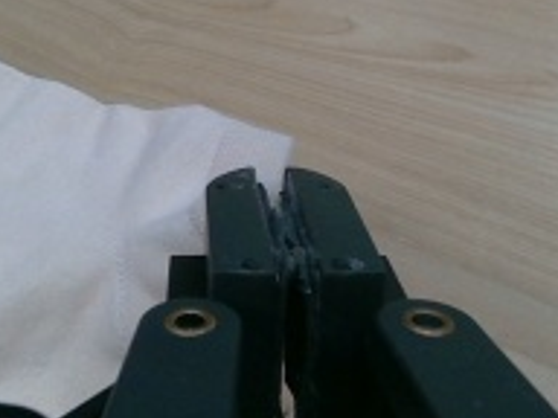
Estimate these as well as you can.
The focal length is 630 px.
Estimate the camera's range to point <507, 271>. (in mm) 203
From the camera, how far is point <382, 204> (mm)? 221
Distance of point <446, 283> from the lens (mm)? 202
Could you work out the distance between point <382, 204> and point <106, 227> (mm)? 122
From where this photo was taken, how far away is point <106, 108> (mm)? 158
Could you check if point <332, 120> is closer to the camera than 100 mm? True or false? false
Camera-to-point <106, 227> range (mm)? 121
